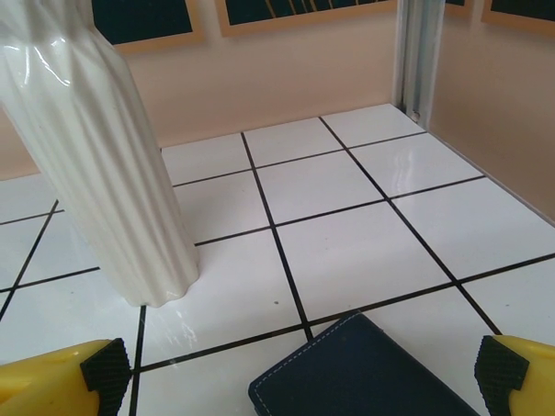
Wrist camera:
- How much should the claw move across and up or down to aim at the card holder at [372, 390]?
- Right: 1.4 inches, down: 2.9 inches.
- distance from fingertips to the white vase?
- 5.6 inches.
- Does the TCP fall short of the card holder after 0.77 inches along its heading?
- Yes.
